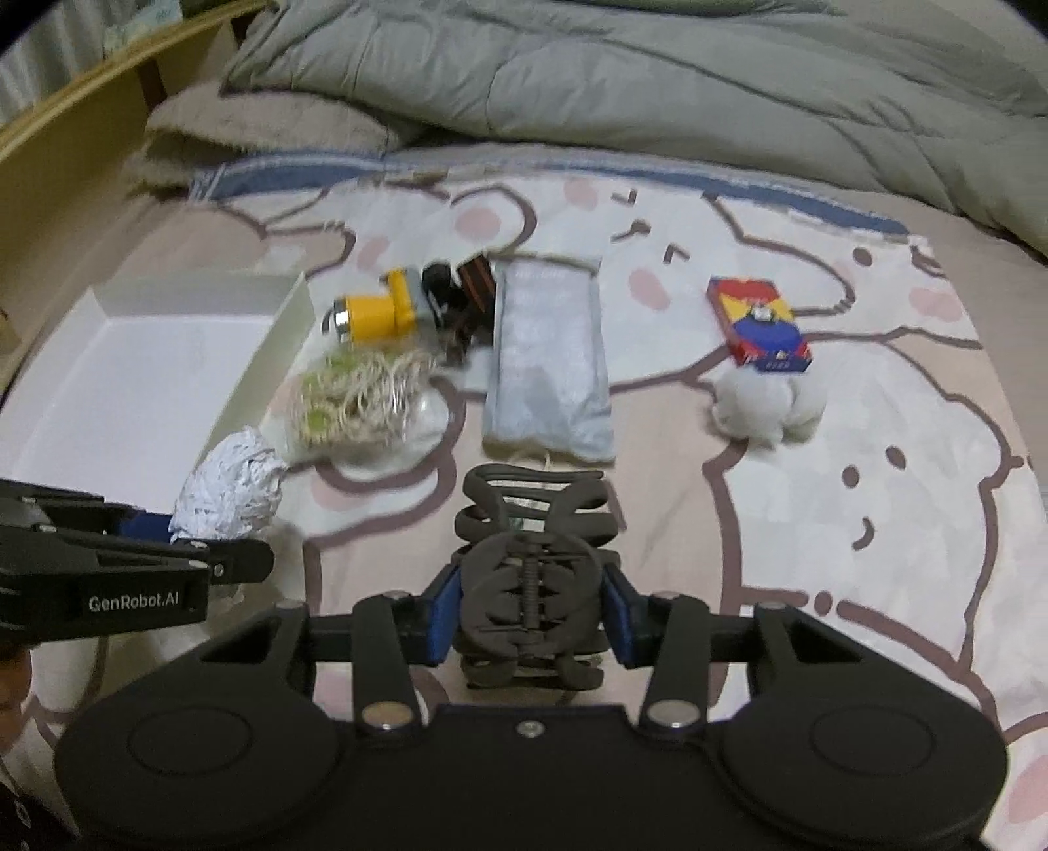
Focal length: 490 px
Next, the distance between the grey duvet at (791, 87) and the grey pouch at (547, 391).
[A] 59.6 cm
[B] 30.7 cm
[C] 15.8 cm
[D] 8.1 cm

A

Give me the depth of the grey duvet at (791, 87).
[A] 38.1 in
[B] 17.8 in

B

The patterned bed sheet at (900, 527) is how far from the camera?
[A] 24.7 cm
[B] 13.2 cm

A

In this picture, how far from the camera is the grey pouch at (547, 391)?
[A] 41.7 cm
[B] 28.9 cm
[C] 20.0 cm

B

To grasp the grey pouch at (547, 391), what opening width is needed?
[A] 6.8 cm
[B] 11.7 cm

A

